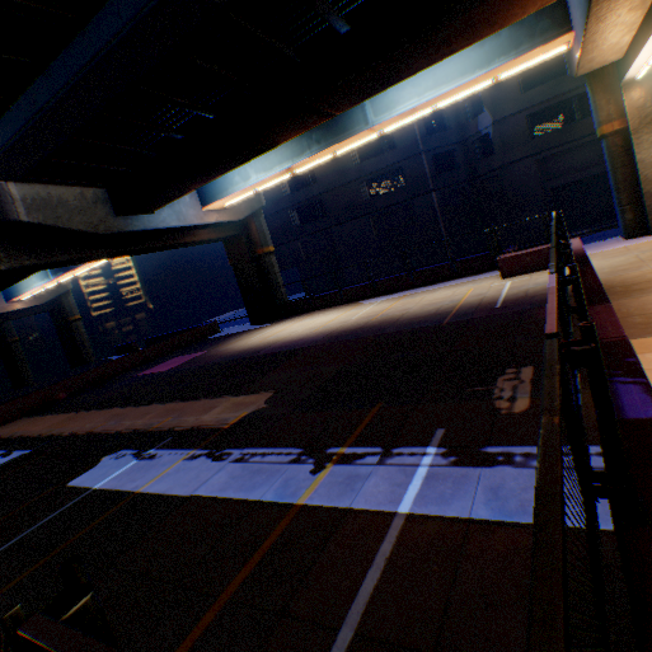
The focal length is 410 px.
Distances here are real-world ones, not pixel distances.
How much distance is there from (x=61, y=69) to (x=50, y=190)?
520 centimetres

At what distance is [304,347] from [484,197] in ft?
76.2

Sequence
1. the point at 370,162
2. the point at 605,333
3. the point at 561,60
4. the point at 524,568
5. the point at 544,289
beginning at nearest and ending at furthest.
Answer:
the point at 524,568 < the point at 605,333 < the point at 544,289 < the point at 561,60 < the point at 370,162

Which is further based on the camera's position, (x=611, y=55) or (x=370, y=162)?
(x=370, y=162)

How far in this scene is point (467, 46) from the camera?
37.8 feet

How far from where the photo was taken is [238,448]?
8142 mm

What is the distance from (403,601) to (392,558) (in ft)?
1.72

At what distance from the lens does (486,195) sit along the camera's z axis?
104 feet

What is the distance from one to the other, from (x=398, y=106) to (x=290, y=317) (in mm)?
14849

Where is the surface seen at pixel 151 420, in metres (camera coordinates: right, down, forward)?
(-5.23, 2.80, 12.11)

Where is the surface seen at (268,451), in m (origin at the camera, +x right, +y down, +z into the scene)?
(-1.07, 2.31, 7.56)

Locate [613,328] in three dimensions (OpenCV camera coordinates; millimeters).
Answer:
(4039, 24, 5887)

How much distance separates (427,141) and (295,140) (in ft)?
53.7

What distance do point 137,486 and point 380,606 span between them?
5.76 m

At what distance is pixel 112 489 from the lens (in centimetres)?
793

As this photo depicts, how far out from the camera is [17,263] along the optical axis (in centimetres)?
1531

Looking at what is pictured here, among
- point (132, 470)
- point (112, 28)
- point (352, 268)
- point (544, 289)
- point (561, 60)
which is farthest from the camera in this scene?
point (352, 268)

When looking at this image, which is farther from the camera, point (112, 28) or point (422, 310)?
point (422, 310)

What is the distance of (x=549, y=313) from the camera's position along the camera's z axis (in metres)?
3.14

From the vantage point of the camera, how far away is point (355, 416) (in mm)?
7993

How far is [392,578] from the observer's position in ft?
13.1

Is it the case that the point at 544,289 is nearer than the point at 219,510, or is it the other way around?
the point at 219,510

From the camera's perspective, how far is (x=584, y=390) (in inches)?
252
